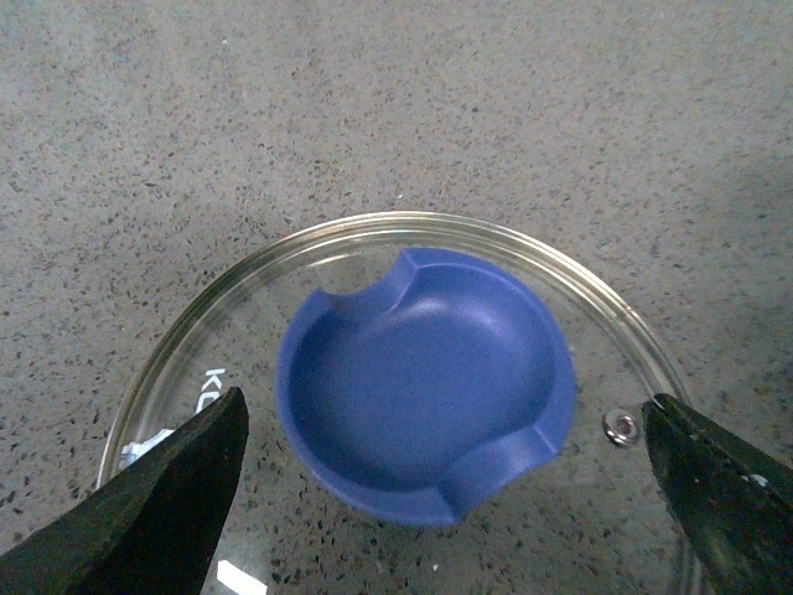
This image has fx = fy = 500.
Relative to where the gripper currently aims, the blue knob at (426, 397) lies 0.1 inches left and 0.1 inches up.
